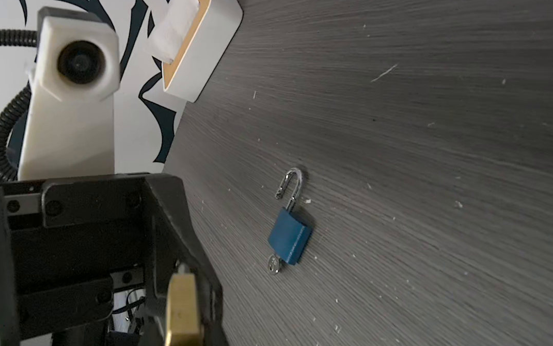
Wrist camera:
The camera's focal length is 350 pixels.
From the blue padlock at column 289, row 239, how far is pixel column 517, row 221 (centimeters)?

15.2

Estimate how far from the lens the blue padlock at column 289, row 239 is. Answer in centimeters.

31.9

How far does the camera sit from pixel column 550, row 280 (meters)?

0.204

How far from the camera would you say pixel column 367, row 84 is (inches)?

12.4

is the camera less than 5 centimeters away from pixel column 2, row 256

no

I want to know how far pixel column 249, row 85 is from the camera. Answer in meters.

0.472

